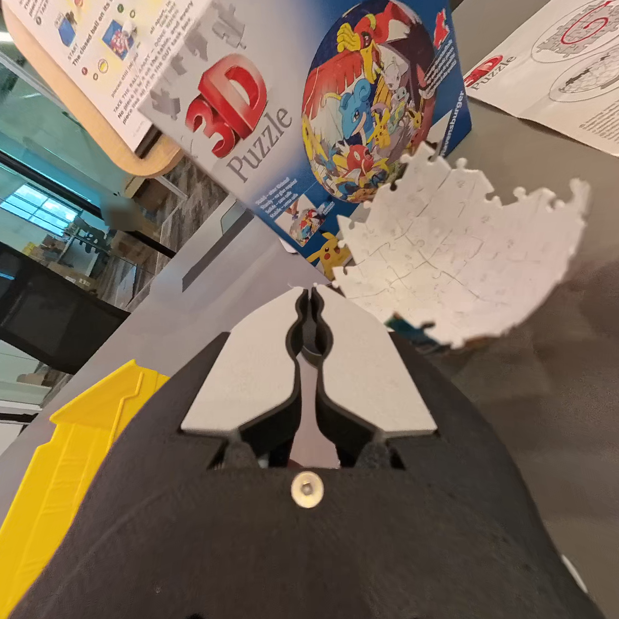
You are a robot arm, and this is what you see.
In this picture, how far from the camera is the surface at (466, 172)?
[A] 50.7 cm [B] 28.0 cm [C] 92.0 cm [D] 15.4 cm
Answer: D
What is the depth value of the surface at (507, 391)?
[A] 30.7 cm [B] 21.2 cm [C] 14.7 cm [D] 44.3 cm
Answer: C
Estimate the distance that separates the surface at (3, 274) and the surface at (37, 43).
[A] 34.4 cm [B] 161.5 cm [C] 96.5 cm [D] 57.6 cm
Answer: C
